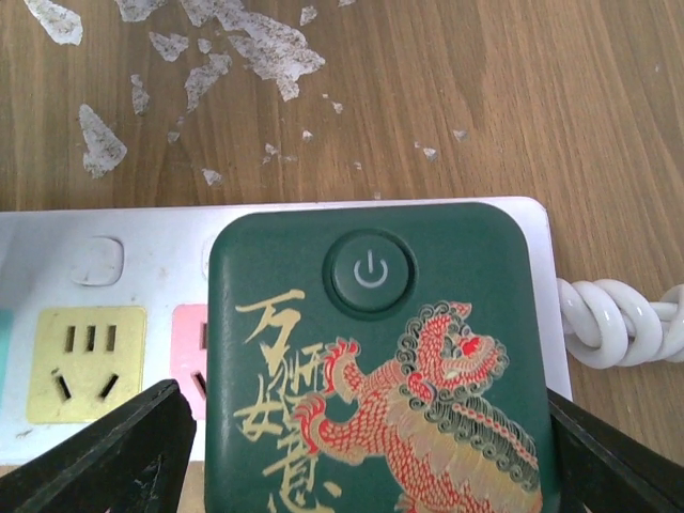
Reading the picture downward from its upper edge, which comes last, the socket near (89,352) or the long white plastic power strip? Return JSON.
Answer: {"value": "the socket"}
Sharing only one half of the picture, left or right, which half would mostly leave out the socket? Return JSON.
Answer: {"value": "right"}
In the camera image, if the gripper moves a little to the left, is it moving away from or toward the socket? Return JSON.
Answer: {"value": "toward"}
